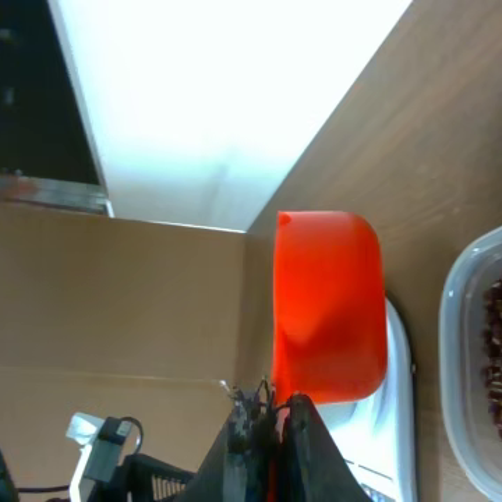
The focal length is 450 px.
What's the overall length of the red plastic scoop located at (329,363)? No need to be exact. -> Roughly 5 cm.
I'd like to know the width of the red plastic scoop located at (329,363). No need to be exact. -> Roughly 3 cm.
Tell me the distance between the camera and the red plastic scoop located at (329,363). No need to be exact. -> Roughly 11 cm.
